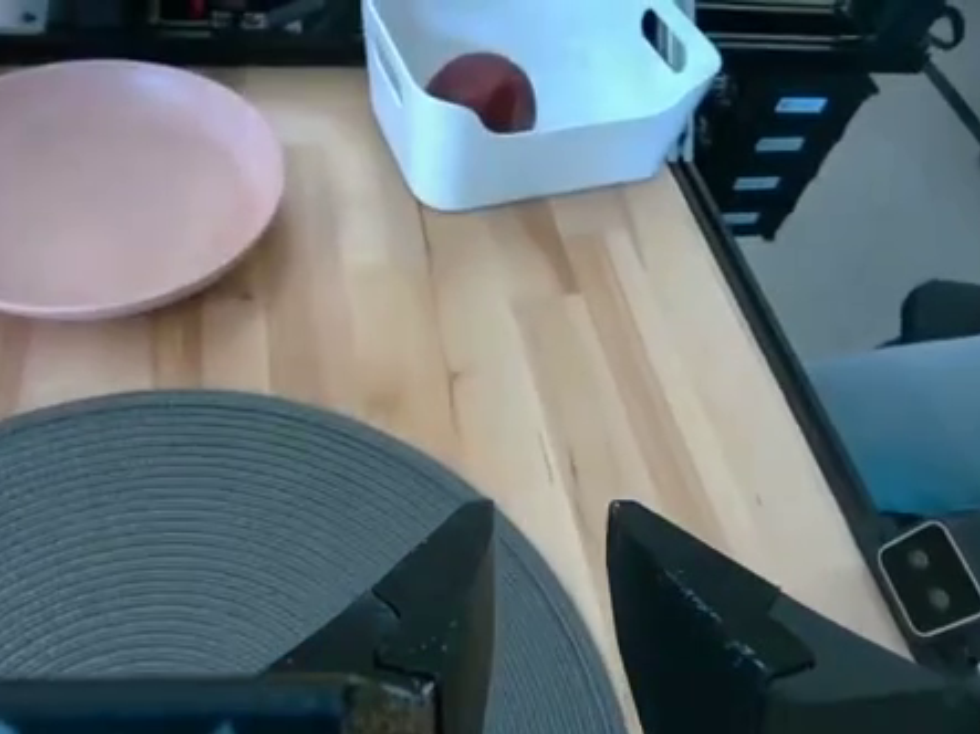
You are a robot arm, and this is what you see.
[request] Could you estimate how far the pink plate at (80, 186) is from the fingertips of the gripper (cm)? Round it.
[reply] 41
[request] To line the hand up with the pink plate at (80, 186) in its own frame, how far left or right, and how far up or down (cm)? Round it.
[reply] left by 25 and up by 3
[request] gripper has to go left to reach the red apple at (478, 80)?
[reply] yes
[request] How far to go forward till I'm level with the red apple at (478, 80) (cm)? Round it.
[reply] 36
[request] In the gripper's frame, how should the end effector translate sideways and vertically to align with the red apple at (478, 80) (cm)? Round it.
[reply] left by 2 and up by 9
